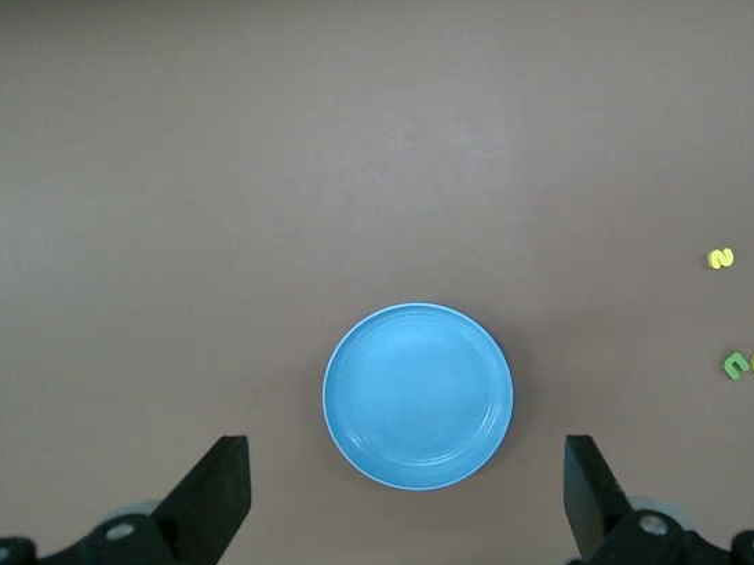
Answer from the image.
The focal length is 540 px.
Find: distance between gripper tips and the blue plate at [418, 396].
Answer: About 420 mm
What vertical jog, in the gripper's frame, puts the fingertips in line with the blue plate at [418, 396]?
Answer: 135 mm down
